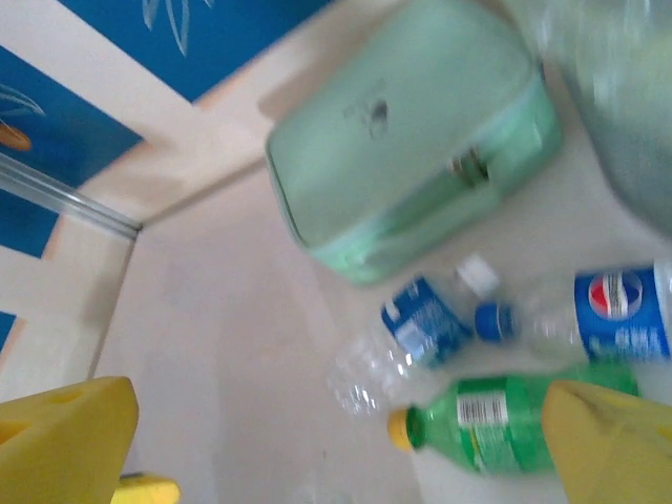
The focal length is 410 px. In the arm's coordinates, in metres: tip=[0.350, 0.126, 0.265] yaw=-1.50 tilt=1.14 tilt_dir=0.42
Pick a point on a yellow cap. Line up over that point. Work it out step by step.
Yellow cap: at (397, 433)
Where the gripper would land: (567, 467)
Gap right in the picture ~ -0.099 m
Gap up in the picture ~ 0.024 m
Picture right, in the arm's axes = (cos(yaw), sin(yaw)) = (cos(-1.50), sin(-1.50)) = (0.071, -0.997)
Picture up, in the arm's axes = (-sin(yaw), cos(yaw)) = (0.997, 0.071)
Move = gap right * picture right + gap up * picture up = -0.099 * (0.071, -0.997) + 0.024 * (0.997, 0.071) = (0.017, 0.100) m
Target = tip + move = (0.350, 0.126) + (0.017, 0.100) = (0.367, 0.226) m
Distance to move = sqrt(0.017**2 + 0.100**2) = 0.101 m
Lined up before moving (within 0.02 m)? 0.101 >= 0.02, so no
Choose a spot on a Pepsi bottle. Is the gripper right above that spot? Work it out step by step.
Pepsi bottle: at (607, 314)
Where the gripper would land: (567, 467)
Gap right in the picture ~ 0.051 m
Gap up in the picture ~ 0.075 m
Picture right, in the arm's axes = (cos(yaw), sin(yaw)) = (cos(-1.50), sin(-1.50)) = (0.071, -0.997)
Picture up, in the arm's axes = (-sin(yaw), cos(yaw)) = (0.997, 0.071)
Move = gap right * picture right + gap up * picture up = 0.051 * (0.071, -0.997) + 0.075 * (0.997, 0.071) = (0.078, -0.046) m
Target = tip + move = (0.350, 0.126) + (0.078, -0.046) = (0.428, 0.080) m
Distance to move = sqrt(0.078**2 + (-0.046)**2) = 0.091 m
Lined up (within 0.02 m)? 0.091 >= 0.02, so no
